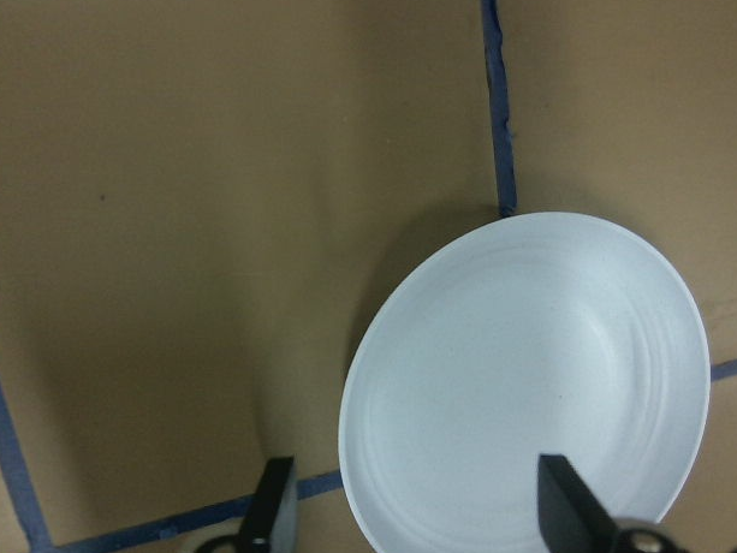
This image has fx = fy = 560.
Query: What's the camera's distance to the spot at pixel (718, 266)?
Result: I'd estimate 32.1 centimetres.
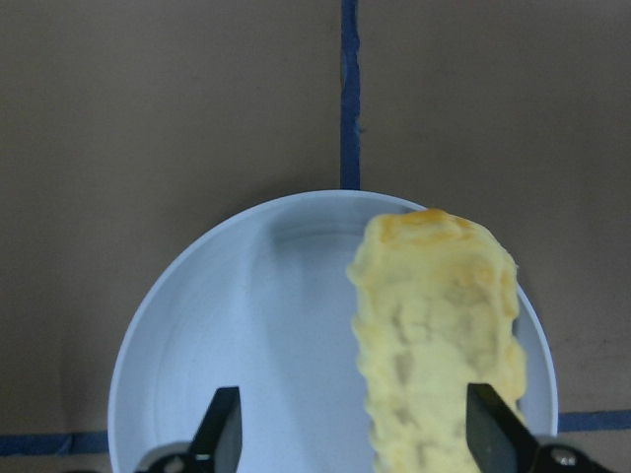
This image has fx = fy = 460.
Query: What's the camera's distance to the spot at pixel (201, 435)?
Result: I'd estimate 11.9 centimetres.
